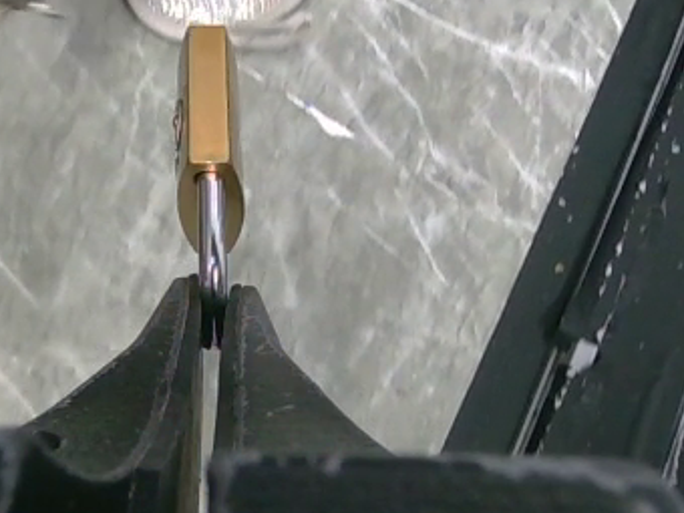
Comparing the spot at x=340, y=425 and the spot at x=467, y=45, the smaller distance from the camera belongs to the spot at x=340, y=425.
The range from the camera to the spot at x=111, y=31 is 0.35 m.
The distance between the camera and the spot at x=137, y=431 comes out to 0.08 m.
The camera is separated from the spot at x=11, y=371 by 0.31 m.
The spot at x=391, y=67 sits 0.39 m from the camera.
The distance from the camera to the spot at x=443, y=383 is 0.37 m.
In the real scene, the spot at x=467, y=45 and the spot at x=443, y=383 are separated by 0.17 m, point to point.
